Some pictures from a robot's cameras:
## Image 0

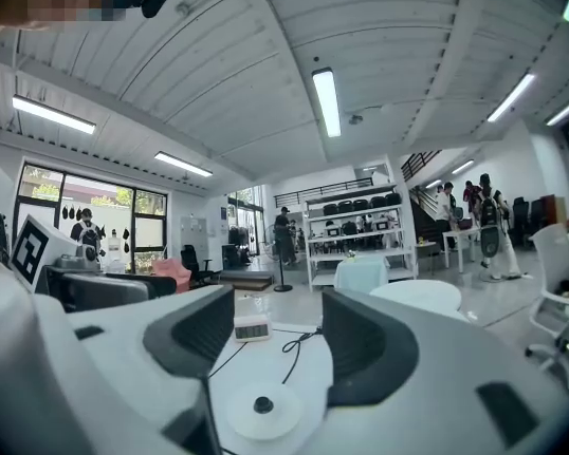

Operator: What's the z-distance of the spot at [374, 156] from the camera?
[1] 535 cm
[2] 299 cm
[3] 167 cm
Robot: 2
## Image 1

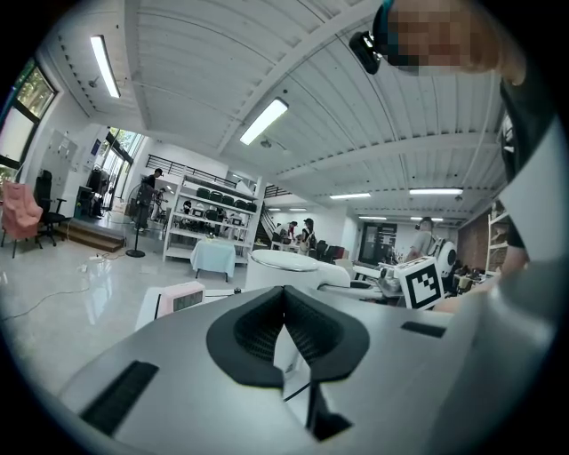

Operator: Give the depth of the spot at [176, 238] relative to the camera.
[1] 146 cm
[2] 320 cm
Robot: 2
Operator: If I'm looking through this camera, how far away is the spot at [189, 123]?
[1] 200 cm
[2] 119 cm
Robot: 1
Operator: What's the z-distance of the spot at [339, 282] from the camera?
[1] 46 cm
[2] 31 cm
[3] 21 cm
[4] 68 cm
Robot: 3
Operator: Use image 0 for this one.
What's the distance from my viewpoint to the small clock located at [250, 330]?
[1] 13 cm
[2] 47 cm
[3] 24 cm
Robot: 2
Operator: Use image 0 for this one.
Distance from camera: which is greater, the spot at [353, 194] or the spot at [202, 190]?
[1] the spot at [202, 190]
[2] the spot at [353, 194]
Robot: 1
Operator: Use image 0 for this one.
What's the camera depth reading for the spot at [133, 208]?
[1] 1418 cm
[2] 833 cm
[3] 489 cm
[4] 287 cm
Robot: 4
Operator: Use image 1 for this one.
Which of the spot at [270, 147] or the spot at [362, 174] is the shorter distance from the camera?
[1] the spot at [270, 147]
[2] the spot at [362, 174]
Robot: 1
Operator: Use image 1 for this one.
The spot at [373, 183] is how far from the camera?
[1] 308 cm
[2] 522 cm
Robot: 1
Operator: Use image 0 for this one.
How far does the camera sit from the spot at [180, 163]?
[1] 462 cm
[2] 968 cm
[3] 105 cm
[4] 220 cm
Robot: 4
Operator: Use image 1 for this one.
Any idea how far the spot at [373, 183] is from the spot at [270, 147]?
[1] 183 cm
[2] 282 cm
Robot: 2
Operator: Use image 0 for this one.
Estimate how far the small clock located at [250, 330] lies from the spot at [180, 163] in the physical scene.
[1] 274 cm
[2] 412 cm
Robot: 1
